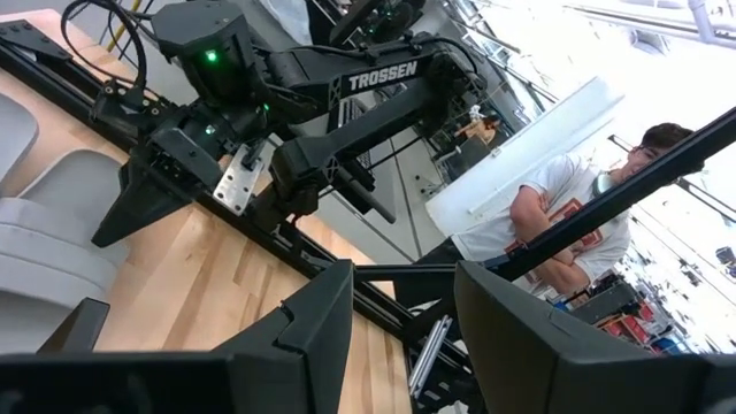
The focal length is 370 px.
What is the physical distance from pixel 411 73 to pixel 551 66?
4.753 metres

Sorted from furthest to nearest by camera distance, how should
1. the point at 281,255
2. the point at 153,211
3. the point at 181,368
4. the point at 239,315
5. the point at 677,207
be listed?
the point at 677,207, the point at 281,255, the point at 239,315, the point at 153,211, the point at 181,368

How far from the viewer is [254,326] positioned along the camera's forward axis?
6.7cm

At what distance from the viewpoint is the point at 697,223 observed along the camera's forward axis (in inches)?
149.62

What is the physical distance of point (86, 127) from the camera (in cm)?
45.6

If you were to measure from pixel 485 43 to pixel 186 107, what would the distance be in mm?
5143

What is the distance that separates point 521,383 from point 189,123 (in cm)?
35.0

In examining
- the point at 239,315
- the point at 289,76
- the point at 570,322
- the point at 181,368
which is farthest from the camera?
the point at 239,315

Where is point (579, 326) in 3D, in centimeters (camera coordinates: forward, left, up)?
(6.6, -3.7, -2.1)

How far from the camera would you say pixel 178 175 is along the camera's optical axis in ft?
1.023

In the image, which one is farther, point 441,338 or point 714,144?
point 441,338

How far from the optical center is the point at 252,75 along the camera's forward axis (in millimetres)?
354

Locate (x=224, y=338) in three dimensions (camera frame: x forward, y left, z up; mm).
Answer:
(424, 168, -147)

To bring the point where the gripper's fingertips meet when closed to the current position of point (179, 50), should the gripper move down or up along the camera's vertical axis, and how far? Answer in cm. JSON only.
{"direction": "up", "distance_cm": 14.8}

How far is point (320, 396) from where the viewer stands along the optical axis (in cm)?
6.7

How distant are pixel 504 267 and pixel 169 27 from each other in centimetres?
58.5

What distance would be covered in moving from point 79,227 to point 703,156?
29.08 inches

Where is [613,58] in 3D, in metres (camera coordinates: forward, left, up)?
(3.993, -2.624, 1.652)

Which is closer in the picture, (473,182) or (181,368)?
(181,368)

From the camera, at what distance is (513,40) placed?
4599mm

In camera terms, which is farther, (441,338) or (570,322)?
(441,338)

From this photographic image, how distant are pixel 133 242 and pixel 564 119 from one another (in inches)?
165.33

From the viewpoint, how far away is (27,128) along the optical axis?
1.177ft

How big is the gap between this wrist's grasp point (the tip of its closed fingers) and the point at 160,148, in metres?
0.257

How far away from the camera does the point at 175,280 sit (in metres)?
0.422

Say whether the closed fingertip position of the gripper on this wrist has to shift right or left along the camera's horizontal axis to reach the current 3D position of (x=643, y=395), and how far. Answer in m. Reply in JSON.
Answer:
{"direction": "right", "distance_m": 0.021}

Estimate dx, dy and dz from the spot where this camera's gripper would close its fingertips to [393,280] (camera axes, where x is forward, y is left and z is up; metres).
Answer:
(0.518, -0.028, -0.098)
